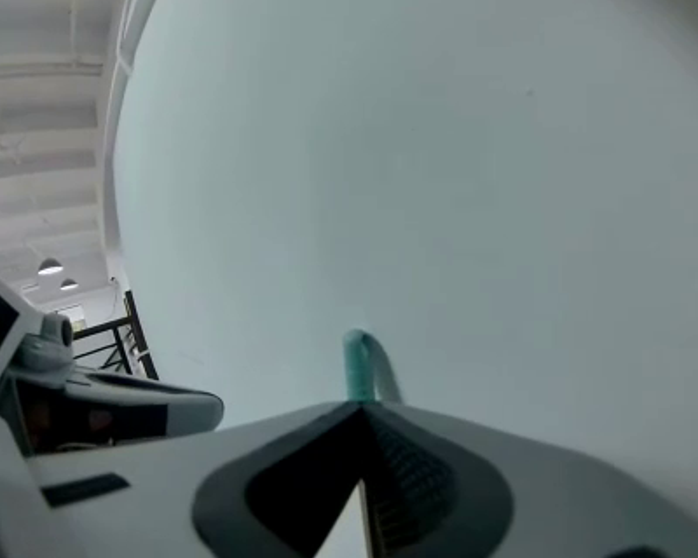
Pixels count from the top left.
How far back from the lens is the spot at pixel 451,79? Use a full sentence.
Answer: Measured from the camera, the spot at pixel 451,79 is 11.8 cm away.
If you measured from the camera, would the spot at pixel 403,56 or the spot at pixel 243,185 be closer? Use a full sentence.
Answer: Of the spot at pixel 403,56 and the spot at pixel 243,185, the camera is closer to the spot at pixel 403,56.
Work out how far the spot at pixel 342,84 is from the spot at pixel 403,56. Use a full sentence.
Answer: Going straight from the spot at pixel 342,84 to the spot at pixel 403,56 covers 5.1 cm.
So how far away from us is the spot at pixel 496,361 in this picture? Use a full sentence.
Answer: The depth of the spot at pixel 496,361 is 14.1 cm.
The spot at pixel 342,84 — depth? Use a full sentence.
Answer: From where the picture was taken, the spot at pixel 342,84 is about 16.4 cm away.
